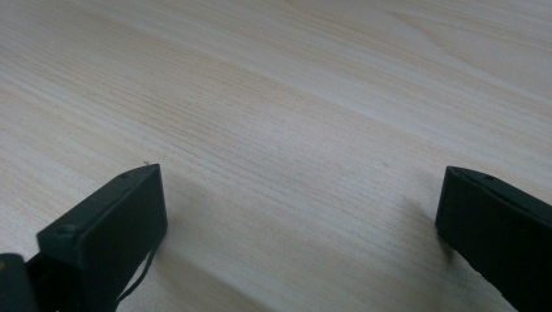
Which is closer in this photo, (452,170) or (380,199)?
(452,170)

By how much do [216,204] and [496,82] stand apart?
0.14 metres

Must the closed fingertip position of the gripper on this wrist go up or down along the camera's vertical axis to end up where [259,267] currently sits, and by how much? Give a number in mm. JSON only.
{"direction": "down", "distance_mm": 28}

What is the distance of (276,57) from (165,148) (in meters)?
0.07

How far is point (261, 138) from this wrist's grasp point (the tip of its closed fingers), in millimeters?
22

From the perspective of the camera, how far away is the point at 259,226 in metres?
0.10

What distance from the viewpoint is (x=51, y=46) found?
138mm

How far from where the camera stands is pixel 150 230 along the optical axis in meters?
0.08

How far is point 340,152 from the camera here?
11.2 centimetres

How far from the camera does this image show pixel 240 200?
10.3 cm

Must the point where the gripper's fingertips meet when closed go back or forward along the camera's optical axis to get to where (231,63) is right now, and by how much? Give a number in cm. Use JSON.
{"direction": "forward", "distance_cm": 2.1}

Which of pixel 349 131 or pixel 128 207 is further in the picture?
pixel 349 131

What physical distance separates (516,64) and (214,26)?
148mm

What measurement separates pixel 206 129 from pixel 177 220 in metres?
0.04

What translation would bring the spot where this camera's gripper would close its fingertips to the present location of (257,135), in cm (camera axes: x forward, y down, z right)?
(0.3, -1.7, -1.6)

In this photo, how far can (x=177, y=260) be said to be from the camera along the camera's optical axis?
93mm

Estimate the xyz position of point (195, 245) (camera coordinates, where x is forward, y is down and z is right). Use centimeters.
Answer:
(9.6, 3.0, -2.7)

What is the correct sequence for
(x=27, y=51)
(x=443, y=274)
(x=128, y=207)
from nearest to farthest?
(x=128, y=207) → (x=443, y=274) → (x=27, y=51)

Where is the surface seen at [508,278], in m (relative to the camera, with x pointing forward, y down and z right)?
(0.066, 0.029, 0.055)

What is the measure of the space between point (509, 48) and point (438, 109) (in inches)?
2.29

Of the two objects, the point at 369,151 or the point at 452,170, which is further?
the point at 369,151

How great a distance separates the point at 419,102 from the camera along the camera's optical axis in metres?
0.12

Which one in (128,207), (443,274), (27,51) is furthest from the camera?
(27,51)

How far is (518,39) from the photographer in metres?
0.14

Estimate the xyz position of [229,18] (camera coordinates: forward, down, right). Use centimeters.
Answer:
(14.7, -7.2, -2.3)

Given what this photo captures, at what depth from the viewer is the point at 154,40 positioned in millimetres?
140

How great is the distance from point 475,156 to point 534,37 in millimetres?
84
